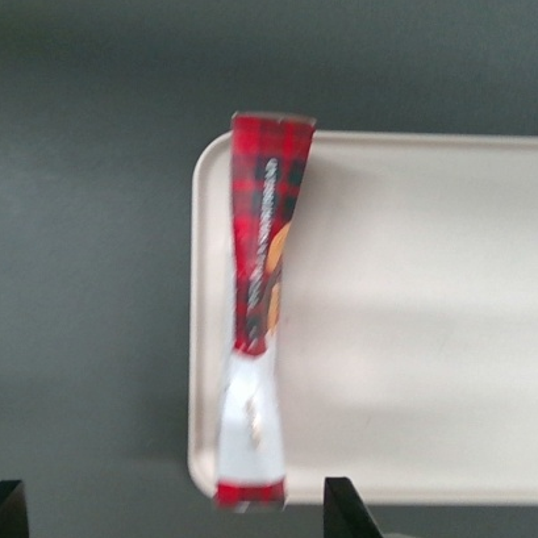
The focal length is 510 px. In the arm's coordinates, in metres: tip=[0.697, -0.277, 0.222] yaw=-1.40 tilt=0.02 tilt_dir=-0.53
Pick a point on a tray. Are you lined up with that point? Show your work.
Tray: pixel (451, 332)
Where the gripper would land: (187, 347)
Error right in the picture: about 0.194 m
Error up in the picture: about 0.008 m
Picture right, in the arm's axes = (cos(yaw), sin(yaw)) = (cos(-1.40), sin(-1.40)) = (0.170, -0.985)
Picture up, in the arm's axes = (-sin(yaw), cos(yaw)) = (0.985, 0.170)
Move = error right * picture right + error up * picture up = 0.194 * (0.170, -0.985) + 0.008 * (0.985, 0.170) = (0.041, -0.190) m
Target = tip + move = (0.697, -0.277) + (0.041, -0.190) = (0.738, -0.467) m
Length of the move = sqrt(0.041^2 + (-0.190)^2) = 0.194 m
Lined up (within 0.02 m)? 0.194 >= 0.02, so no
